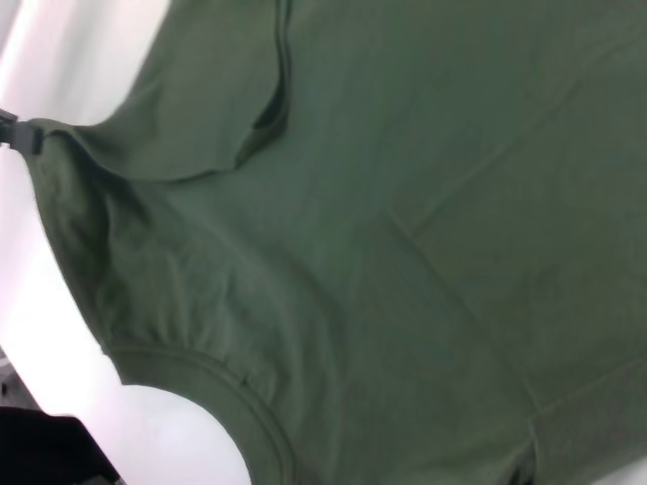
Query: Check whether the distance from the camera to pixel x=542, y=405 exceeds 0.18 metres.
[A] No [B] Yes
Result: B
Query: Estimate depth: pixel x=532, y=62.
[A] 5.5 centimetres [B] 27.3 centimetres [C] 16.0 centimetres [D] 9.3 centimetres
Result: B
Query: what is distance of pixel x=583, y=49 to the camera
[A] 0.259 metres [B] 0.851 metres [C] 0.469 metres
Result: A
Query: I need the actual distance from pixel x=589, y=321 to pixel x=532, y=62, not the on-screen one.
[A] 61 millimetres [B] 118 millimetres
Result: B
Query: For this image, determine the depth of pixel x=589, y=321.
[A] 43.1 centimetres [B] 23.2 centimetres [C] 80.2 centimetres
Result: B
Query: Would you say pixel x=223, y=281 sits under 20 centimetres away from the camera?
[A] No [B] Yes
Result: A
